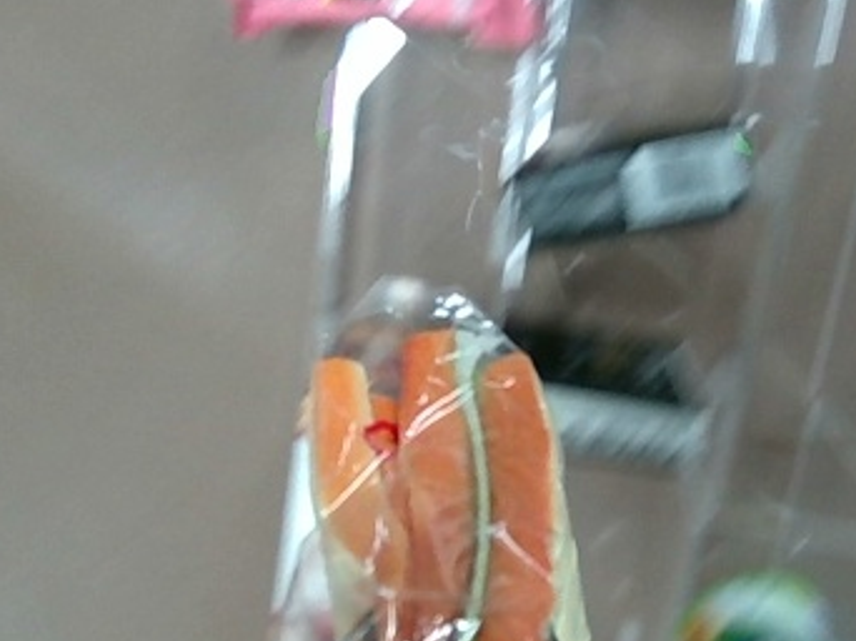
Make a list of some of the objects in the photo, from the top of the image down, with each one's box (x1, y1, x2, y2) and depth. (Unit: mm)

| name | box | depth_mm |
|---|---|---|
| black snack bar | [513, 128, 751, 248] | 297 |
| black snack bar | [506, 320, 708, 466] | 316 |

